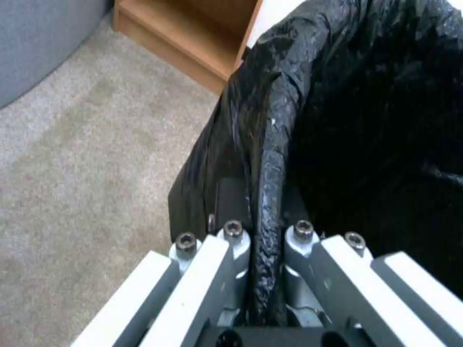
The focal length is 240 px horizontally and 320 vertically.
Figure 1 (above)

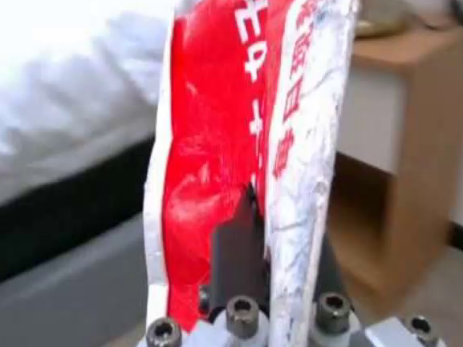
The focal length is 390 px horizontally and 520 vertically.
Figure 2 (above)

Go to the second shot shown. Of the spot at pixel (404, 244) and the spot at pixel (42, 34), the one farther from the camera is the spot at pixel (404, 244).
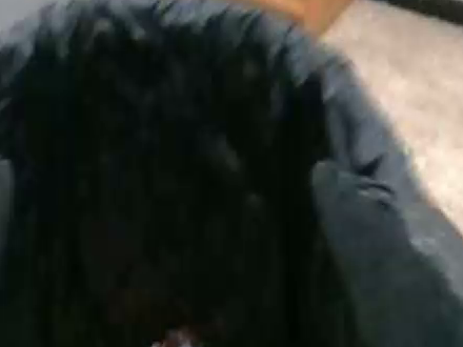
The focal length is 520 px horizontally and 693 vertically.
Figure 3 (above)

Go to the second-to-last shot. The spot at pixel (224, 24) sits one hundred fifty-eight millimetres from the camera.
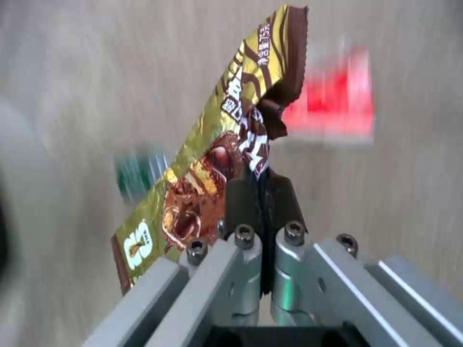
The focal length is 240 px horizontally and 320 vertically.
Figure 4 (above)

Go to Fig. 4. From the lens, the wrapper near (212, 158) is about one hundred forty-four millimetres away.
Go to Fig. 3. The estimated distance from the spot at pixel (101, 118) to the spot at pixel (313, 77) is one hundred twenty-nine millimetres.
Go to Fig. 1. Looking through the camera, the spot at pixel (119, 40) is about seven hundred twenty-five millimetres away.
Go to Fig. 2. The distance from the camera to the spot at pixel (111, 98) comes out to seven hundred forty-five millimetres.
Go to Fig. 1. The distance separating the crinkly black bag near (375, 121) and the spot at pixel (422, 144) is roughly forty millimetres.
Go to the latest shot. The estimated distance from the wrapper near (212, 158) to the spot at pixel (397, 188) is two hundred eighty-one millimetres.
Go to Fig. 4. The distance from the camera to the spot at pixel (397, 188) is three hundred seven millimetres.
